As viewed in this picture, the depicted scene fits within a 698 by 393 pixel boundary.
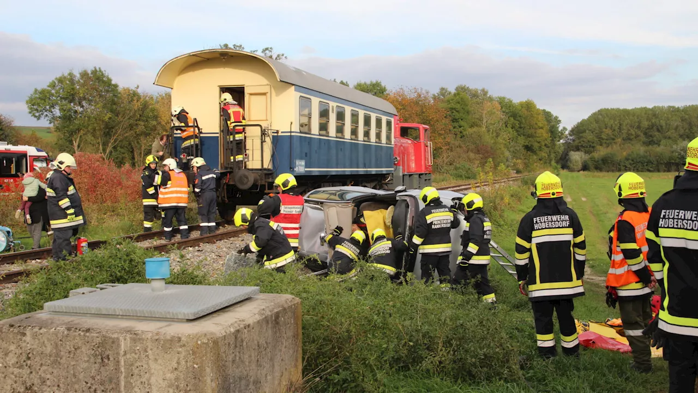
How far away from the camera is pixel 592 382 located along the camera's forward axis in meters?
4.67

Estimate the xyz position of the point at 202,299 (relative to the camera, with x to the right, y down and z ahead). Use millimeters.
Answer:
(-836, 590, 3320)

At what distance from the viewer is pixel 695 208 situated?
3.79 m

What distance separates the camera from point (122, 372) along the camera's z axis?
286 centimetres

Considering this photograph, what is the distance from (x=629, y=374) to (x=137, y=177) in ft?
50.7

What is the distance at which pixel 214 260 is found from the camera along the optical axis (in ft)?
33.2

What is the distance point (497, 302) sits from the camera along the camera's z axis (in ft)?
25.6

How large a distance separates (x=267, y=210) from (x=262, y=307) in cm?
442

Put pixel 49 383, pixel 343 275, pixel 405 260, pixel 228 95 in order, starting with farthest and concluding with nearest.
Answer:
pixel 228 95 > pixel 405 260 > pixel 343 275 > pixel 49 383

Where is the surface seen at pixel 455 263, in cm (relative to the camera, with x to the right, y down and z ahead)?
(150, 94, 820)

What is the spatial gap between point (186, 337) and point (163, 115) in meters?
37.5

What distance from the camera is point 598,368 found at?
5.15 m

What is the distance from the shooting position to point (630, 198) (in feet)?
18.5

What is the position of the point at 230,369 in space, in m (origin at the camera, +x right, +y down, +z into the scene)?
(-0.59, 0.87, 2.93)

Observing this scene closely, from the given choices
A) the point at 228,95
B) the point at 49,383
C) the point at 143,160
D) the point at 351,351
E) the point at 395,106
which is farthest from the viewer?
the point at 395,106

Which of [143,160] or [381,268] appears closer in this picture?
[381,268]

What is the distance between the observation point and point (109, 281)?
5137mm

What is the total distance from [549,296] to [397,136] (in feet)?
54.6

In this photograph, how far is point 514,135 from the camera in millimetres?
79000

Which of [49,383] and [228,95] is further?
[228,95]

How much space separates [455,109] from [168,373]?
63.2m

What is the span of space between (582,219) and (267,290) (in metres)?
20.6

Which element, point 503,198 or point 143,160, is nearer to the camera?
point 503,198
